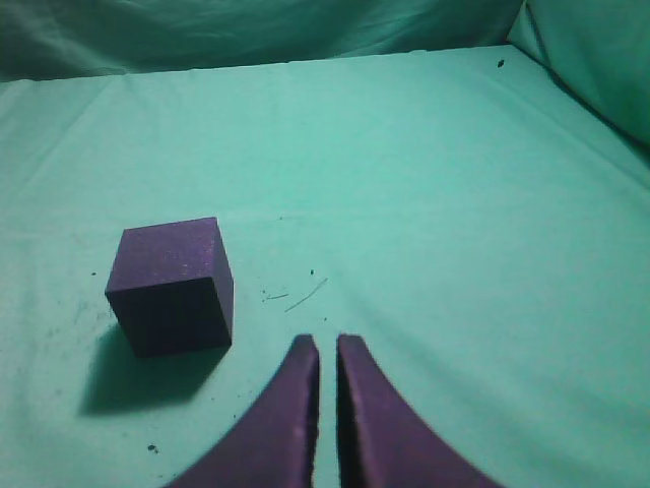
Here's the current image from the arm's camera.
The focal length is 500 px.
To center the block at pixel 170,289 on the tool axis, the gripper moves 7.8 centimetres to the left and 6.6 centimetres down.
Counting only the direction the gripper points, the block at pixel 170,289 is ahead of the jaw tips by 12.7 centimetres.
